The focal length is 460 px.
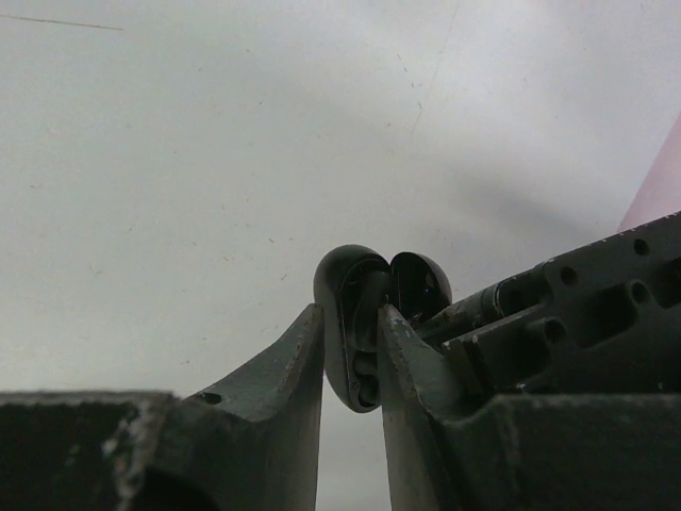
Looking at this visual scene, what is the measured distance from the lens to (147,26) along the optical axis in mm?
291

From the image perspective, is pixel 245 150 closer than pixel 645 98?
Yes

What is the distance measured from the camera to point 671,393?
0.07 meters

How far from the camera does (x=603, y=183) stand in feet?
1.87

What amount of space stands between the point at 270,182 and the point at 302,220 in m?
0.04

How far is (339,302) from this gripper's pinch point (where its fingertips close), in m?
0.01

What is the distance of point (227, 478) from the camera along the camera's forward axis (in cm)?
4.5

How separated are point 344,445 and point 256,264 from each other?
265 mm

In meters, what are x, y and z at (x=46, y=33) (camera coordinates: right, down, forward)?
(-0.172, -0.130, 0.270)

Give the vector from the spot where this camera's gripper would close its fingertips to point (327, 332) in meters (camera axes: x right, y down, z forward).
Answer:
(-0.008, 0.010, 0.013)

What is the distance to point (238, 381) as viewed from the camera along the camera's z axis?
8.3 cm

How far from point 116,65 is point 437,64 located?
0.25 metres

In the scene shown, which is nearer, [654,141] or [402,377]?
[402,377]

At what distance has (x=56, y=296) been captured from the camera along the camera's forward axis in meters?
0.33

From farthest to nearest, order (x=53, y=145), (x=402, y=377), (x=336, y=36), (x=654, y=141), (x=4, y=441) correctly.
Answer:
1. (x=654, y=141)
2. (x=336, y=36)
3. (x=53, y=145)
4. (x=402, y=377)
5. (x=4, y=441)

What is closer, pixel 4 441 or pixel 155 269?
pixel 4 441

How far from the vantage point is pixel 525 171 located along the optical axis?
496 millimetres

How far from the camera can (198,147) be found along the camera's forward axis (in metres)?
0.33

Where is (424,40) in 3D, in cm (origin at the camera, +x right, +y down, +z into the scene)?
(7.0, -18.0, 38.2)

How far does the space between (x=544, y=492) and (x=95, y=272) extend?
35.8 cm

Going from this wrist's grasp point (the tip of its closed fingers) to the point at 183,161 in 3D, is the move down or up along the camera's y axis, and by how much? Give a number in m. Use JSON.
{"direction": "up", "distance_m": 0.086}

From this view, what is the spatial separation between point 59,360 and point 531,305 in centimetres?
36.5

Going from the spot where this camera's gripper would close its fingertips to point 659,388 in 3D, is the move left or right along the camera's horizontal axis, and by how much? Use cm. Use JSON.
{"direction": "right", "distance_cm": 4.8}

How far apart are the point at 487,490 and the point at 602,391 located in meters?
0.04

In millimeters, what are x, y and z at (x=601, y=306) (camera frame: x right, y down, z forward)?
(46, 9, 80)

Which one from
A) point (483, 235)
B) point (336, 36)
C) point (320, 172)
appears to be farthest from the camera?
point (483, 235)

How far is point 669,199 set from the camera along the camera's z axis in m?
0.59
